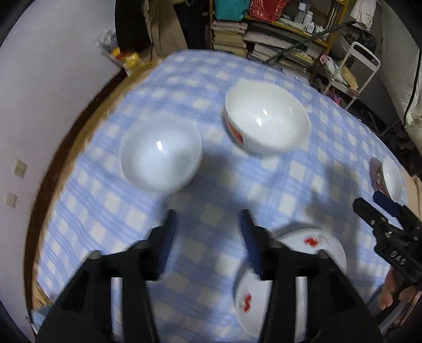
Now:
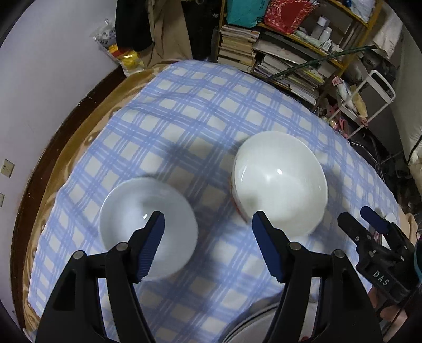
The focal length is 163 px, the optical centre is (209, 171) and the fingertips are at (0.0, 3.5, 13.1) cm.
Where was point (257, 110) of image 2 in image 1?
[246, 77]
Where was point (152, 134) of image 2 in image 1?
[161, 101]
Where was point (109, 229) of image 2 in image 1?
[129, 166]
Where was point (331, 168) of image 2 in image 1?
[317, 116]
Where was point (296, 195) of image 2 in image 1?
[286, 133]
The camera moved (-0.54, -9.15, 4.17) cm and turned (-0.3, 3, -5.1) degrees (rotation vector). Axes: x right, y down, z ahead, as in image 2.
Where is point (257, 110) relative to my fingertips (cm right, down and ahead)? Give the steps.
In image 1: (246, 77)
Lens distortion: too large to triangulate
Depth by eye: about 27.5 cm
Right of the camera: about 8.9 cm
Down from the camera: about -11.3 cm
Offset = (right, down, depth) - fingertips = (8.9, -11.3, 27.5) - (0.0, 3.5, 13.1) = (8.9, -14.8, 14.4) cm
Would the fingertips close on that exact spot? no
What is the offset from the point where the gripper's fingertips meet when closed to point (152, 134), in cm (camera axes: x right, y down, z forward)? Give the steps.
In image 1: (161, 101)
Lens distortion: too large to triangulate
Depth by eye: about 23.8 cm
Right of the camera: about -8.9 cm
Down from the camera: about -5.7 cm
Offset = (right, down, depth) - fingertips = (-8.9, -5.7, 23.8) - (0.0, 3.5, 13.1) = (-8.9, -9.2, 10.7) cm
Would the fingertips close on that exact spot? no
